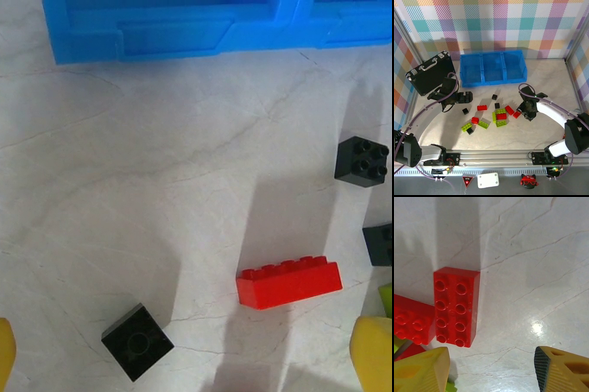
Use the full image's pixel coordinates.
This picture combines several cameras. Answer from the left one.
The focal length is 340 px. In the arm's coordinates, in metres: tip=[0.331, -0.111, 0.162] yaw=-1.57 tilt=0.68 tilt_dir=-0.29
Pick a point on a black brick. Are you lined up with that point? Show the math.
Black brick: at (137, 340)
Going straight down, the gripper lands at: (131, 300)
Offset right in the image ≈ 0.002 m
Offset up in the image ≈ -0.023 m
Image right, in the arm's axes = (cos(yaw), sin(yaw)) = (cos(-1.57), sin(-1.57)) = (0.001, -1.000)
Image up, in the arm's axes = (-sin(yaw), cos(yaw)) = (1.000, 0.001)
Move = offset right * image right + offset up * image up = 0.002 * (0.001, -1.000) + (-0.023) * (1.000, 0.001) = (-0.023, -0.002) m
Target = tip + move = (0.331, -0.111) + (-0.023, -0.002) = (0.308, -0.113) m
Length of the move = sqrt((-0.023)^2 + (-0.002)^2) = 0.023 m
Lined up (within 0.02 m)? 0.023 >= 0.02, so no
